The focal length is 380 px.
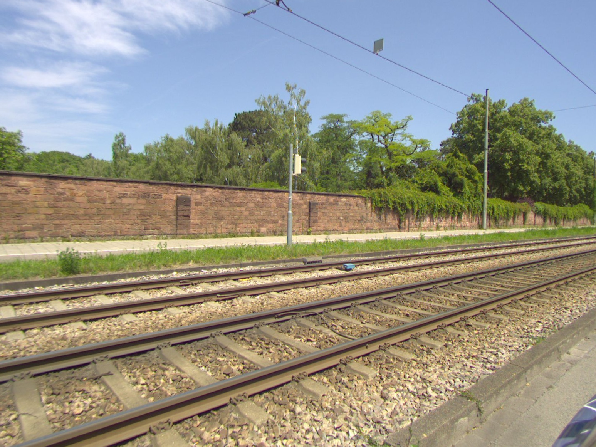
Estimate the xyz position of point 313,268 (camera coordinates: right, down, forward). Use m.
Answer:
(0.41, 1.12, 9.94)

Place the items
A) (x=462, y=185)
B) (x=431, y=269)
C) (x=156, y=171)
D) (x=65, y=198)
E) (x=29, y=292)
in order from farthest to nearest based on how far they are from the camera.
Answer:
(x=156, y=171)
(x=462, y=185)
(x=65, y=198)
(x=431, y=269)
(x=29, y=292)

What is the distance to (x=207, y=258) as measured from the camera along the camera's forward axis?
30.1ft

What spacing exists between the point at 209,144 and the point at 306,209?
3160 cm

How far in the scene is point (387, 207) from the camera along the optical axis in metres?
23.3

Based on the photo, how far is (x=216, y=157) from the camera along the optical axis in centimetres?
4880

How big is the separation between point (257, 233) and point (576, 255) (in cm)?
1256

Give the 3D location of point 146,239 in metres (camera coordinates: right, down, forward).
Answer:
(-5.45, 0.55, 13.66)

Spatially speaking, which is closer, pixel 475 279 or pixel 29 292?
pixel 29 292

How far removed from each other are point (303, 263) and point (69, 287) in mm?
5716

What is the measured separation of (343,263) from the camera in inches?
411

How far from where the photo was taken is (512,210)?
38172 millimetres

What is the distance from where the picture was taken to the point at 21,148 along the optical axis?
200 ft

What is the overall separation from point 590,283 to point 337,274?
18.6 ft

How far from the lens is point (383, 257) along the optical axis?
11932 mm

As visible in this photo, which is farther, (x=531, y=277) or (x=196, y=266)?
(x=531, y=277)

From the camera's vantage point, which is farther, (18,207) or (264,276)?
(18,207)

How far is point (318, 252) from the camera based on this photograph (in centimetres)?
1158

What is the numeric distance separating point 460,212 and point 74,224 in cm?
2707

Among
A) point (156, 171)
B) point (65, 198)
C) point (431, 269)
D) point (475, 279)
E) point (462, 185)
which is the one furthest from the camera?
point (156, 171)

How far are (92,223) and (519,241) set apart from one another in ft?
68.9

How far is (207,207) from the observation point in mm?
15330

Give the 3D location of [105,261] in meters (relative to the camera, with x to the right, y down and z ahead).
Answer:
(-4.08, 0.78, 8.03)
